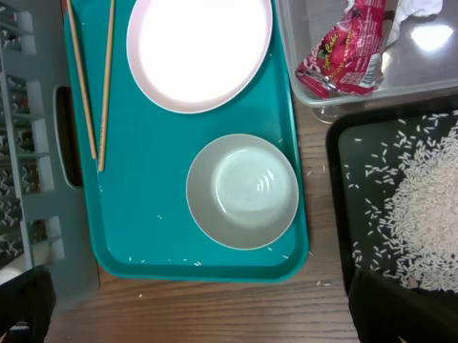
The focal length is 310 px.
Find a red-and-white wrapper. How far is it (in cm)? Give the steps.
Pixel: (340, 70)
Edge pixels: (320, 96), (383, 23)
Apparent span = √((383 − 320)² + (96 − 23)²) = 96 px
Real span ≈ 7.2 cm
Distance = focal length × real span ÷ apparent span = 310 × 7.2 ÷ 96 = 23.2 cm
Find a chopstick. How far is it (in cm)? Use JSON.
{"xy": [81, 70], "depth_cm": 44.1}
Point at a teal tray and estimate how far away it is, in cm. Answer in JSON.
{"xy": [149, 241], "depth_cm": 42.3}
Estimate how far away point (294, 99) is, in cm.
33.4
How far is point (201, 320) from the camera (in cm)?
40.1
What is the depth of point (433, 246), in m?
0.29
